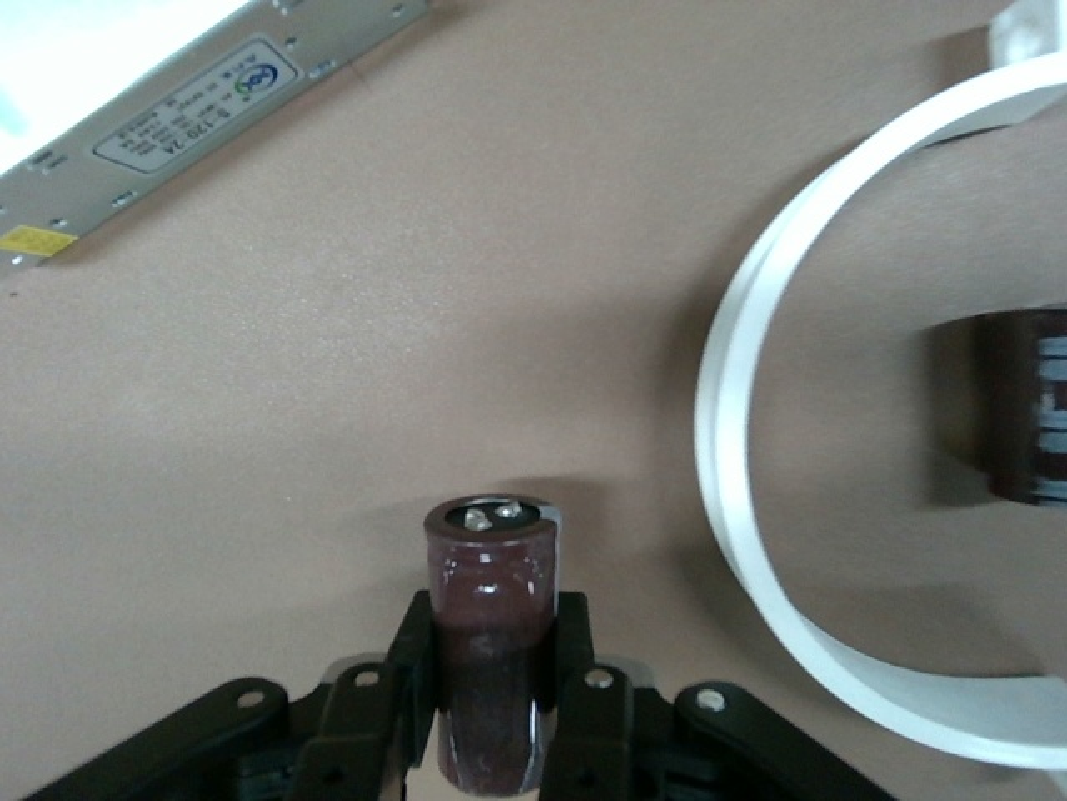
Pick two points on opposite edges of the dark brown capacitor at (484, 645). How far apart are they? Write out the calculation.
Actual span ≈ 2.4 cm
Opposite edges: (439, 645), (552, 645)
Span in pixels = 552 - 439 = 113 px
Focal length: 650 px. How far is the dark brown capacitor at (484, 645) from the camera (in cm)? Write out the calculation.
Distance = focal length · actual span / span in pixels = 650 · 2.4 / 113 = 13.8 cm
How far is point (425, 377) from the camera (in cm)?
17.6
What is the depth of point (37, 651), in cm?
19.1
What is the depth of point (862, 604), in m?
0.179
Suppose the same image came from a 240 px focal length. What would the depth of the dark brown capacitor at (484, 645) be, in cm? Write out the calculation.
Distance = focal length · actual span / span in pixels = 240 · 2.4 / 113 = 5.1 cm
